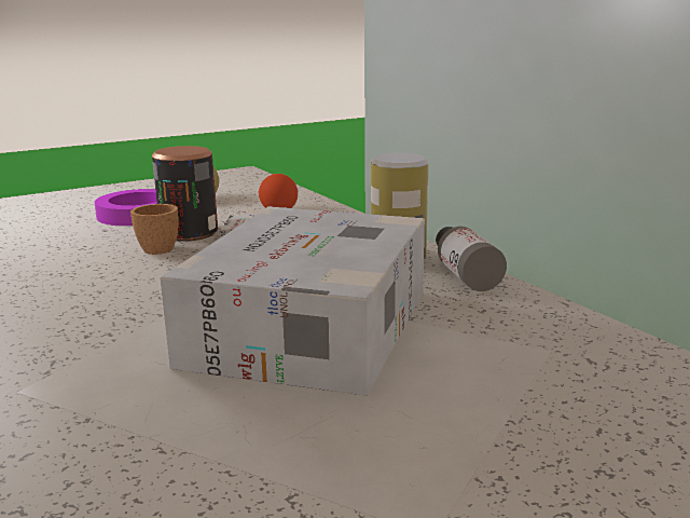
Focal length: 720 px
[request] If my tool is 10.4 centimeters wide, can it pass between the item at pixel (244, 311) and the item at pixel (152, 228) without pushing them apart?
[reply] yep
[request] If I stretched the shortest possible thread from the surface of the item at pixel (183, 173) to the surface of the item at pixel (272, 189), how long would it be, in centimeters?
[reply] 8.1 centimeters
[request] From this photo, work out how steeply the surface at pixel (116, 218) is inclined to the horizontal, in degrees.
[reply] 90 deg
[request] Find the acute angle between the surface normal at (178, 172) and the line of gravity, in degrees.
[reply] 90 deg
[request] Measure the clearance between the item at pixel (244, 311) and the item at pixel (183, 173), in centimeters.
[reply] 17.3 centimeters
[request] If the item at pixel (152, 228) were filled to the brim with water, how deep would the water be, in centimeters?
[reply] 4.6 centimeters
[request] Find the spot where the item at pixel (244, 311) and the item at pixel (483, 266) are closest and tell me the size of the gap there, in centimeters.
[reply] 3.9 centimeters
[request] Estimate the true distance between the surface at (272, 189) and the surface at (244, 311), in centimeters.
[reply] 47.0 centimeters
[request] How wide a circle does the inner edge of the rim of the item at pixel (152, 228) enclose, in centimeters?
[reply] 4.6 centimeters
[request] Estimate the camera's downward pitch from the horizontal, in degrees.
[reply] 20 deg
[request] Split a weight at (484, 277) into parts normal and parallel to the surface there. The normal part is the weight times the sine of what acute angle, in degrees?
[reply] 0 deg
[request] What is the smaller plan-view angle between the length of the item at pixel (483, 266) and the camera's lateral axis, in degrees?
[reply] 76 deg
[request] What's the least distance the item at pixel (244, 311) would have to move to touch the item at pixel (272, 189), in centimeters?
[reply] 23.9 centimeters
